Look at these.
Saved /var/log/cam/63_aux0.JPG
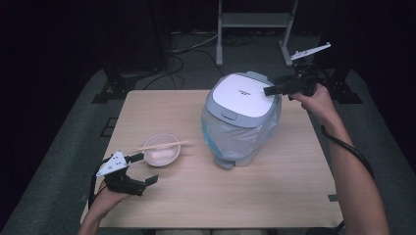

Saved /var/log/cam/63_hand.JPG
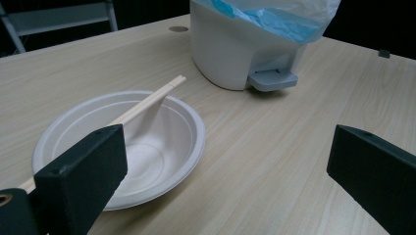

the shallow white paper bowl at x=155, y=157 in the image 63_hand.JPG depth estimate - 219 mm
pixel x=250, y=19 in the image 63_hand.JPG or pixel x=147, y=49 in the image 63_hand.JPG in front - Pixel x=250, y=19 in the image 63_hand.JPG
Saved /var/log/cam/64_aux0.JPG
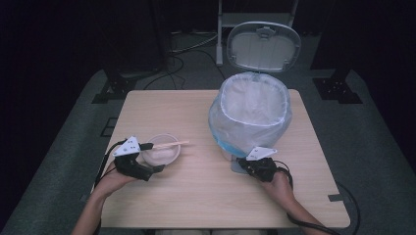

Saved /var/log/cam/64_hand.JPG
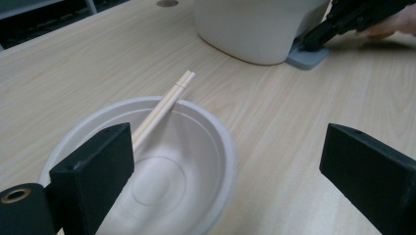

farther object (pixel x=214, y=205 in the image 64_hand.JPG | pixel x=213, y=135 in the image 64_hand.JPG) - Pixel x=213, y=135 in the image 64_hand.JPG
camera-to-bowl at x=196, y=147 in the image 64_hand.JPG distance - 189 mm
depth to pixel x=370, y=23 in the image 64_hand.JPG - 276 mm
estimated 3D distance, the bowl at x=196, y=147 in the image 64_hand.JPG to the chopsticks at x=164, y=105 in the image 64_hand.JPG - 46 mm
